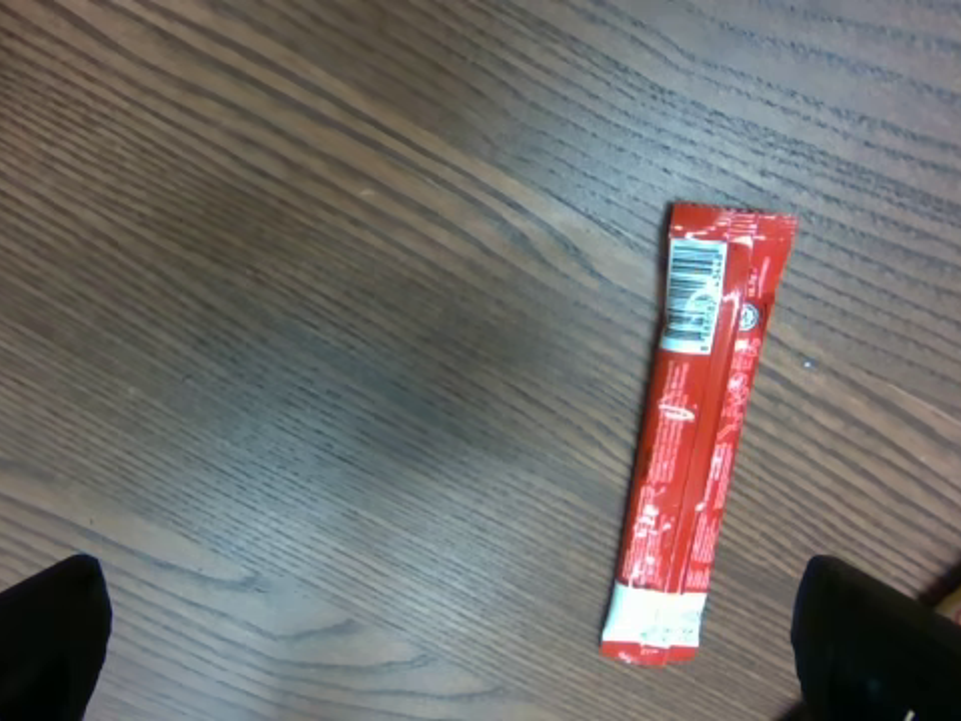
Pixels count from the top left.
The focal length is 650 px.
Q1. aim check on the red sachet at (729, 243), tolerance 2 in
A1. nope

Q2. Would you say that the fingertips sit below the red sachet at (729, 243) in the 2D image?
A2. yep

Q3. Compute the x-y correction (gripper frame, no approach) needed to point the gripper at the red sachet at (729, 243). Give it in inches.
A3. right: 3.3 in, then up: 0.8 in

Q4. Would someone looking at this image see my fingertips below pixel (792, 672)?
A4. nope

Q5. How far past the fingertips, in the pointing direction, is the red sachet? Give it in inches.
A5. ~4.4 in

